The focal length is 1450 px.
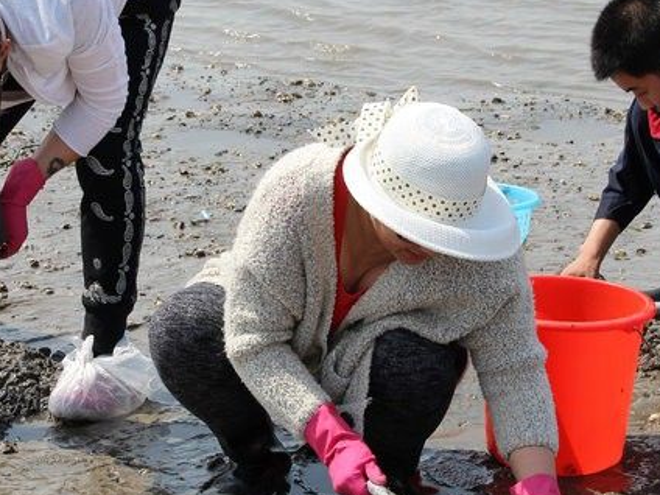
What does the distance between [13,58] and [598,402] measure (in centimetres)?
163

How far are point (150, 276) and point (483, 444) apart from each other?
1.60 m

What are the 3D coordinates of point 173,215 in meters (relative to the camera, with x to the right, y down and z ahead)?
(-0.61, -0.12, 5.62)

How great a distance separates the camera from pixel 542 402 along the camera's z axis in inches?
122

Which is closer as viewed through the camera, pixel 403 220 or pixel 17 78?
pixel 403 220

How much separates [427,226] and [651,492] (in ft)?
3.94

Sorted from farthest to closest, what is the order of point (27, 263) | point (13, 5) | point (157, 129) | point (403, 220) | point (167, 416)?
point (157, 129), point (27, 263), point (167, 416), point (13, 5), point (403, 220)

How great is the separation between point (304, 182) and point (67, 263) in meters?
2.28

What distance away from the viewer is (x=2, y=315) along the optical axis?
4.71m

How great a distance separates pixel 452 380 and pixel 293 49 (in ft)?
17.1

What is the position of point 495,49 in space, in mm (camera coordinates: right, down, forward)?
(902, -1081, 8015)

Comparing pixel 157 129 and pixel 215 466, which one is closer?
pixel 215 466

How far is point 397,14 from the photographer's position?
8.63m

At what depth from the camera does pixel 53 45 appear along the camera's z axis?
3.41 metres

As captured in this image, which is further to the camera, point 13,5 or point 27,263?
point 27,263

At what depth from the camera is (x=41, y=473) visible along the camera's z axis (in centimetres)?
365

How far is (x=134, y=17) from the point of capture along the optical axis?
3.93 metres

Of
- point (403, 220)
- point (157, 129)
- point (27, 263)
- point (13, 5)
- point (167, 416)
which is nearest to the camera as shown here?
point (403, 220)

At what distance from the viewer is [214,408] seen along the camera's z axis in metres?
3.38

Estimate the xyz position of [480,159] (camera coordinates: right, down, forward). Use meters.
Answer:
(0.28, -0.17, 2.77)

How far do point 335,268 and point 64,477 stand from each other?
1015mm

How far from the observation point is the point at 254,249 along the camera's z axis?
306cm

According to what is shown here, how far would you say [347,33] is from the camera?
27.6 ft
